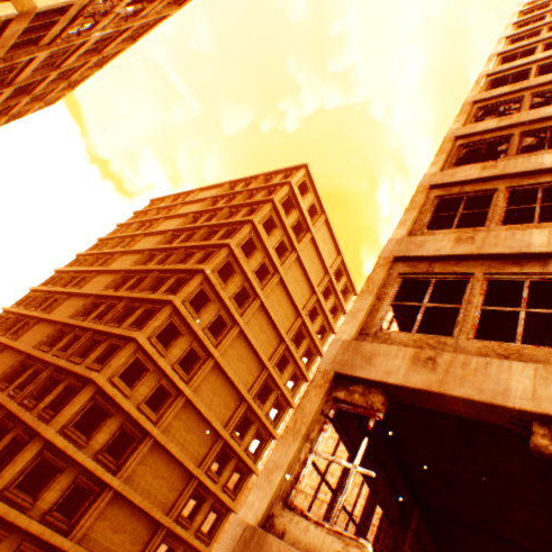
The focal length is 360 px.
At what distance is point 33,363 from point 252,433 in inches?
628

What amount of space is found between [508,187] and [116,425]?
20711 millimetres

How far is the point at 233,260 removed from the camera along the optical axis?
25986 millimetres

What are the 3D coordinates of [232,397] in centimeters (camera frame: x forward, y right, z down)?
(2610, -318, 890)

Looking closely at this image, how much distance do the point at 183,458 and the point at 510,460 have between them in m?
21.4

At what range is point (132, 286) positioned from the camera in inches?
1087

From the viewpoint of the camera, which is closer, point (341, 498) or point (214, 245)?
point (341, 498)

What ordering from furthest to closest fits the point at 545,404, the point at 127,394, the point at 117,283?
the point at 117,283
the point at 127,394
the point at 545,404

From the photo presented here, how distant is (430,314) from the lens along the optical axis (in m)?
8.22

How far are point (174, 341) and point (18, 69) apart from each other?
15.9 m

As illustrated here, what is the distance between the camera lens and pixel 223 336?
83.4ft

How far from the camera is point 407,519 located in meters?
7.80

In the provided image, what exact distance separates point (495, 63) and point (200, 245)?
66.8ft

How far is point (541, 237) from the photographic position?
237 inches

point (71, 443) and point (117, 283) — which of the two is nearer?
point (71, 443)

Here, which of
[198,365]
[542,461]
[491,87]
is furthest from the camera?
[198,365]

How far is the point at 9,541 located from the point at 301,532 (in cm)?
1905

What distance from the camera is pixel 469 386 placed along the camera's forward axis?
4.49 metres

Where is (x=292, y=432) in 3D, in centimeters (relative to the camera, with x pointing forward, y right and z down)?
(504, 24, 223)

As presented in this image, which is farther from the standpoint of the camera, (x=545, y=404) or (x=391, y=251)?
(x=391, y=251)

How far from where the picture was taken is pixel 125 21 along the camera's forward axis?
745 inches

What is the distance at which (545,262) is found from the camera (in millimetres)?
5722

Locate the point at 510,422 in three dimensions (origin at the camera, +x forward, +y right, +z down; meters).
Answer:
(4.22, 2.83, 1.76)
